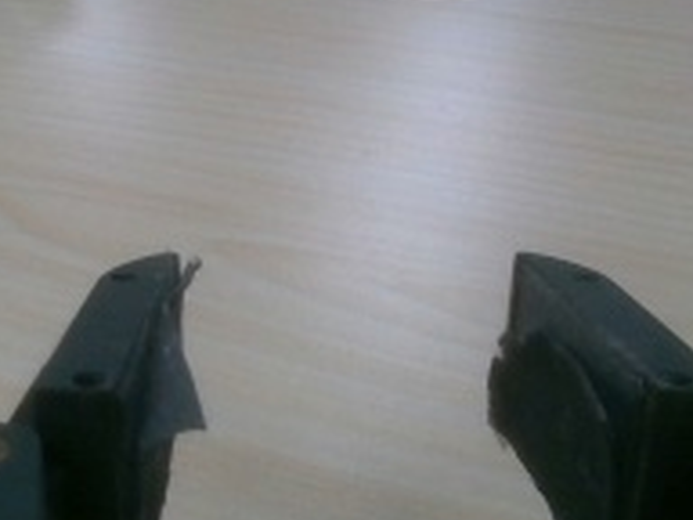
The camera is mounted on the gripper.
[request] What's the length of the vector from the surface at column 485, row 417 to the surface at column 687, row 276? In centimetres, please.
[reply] roughly 9.7 centimetres
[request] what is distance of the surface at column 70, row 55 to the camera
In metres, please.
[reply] roughly 0.383 metres
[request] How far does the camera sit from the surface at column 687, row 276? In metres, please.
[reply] roughly 0.255 metres
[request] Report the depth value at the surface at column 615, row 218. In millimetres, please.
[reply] roughly 280 millimetres
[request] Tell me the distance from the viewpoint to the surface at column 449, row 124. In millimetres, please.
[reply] roughly 334 millimetres
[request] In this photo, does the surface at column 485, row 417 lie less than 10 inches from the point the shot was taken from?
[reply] yes
